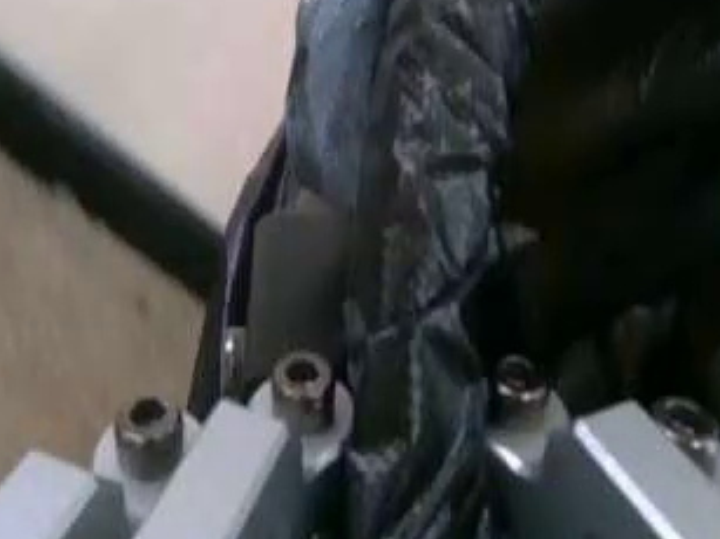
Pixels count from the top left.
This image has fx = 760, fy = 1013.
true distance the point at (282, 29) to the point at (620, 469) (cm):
39.3
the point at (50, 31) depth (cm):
46.5
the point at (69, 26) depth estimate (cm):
46.3
